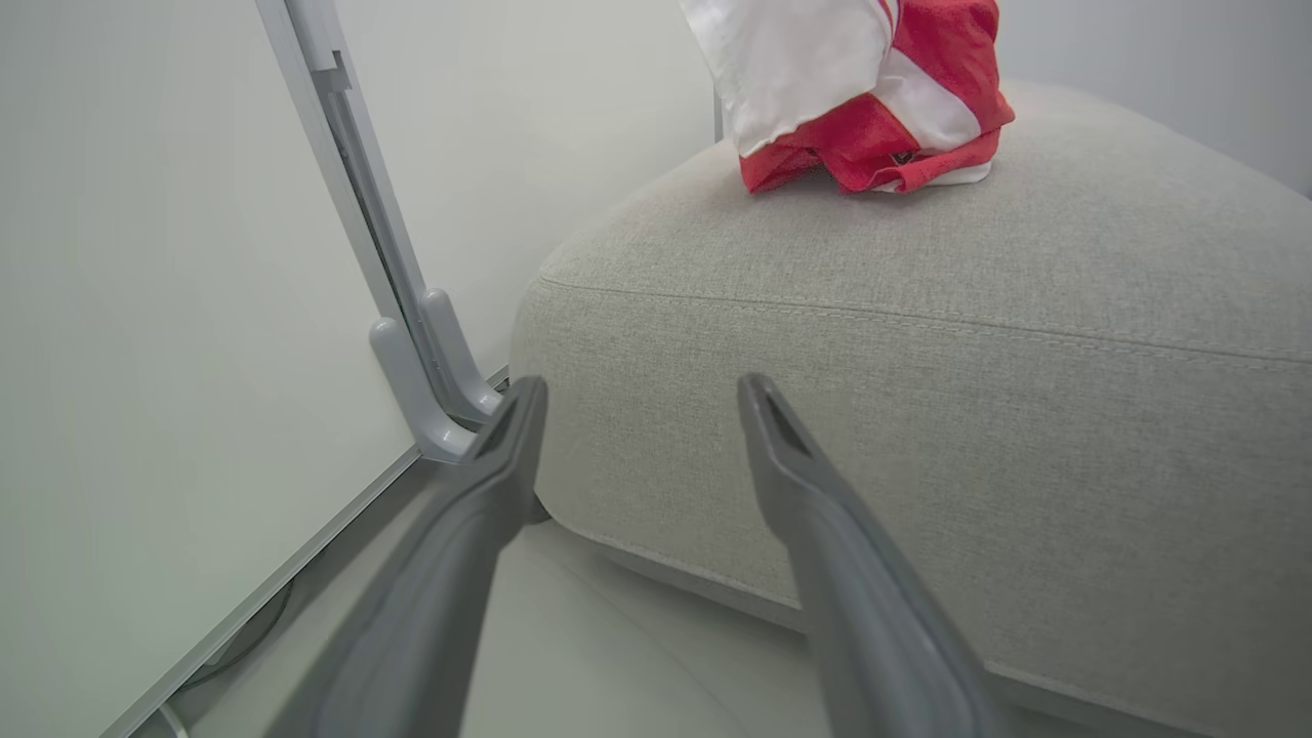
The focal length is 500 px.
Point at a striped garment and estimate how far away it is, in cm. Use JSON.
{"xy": [870, 103], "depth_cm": 30.4}
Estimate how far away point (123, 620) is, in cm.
36.4
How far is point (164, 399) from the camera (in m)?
0.381
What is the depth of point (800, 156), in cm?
34.4
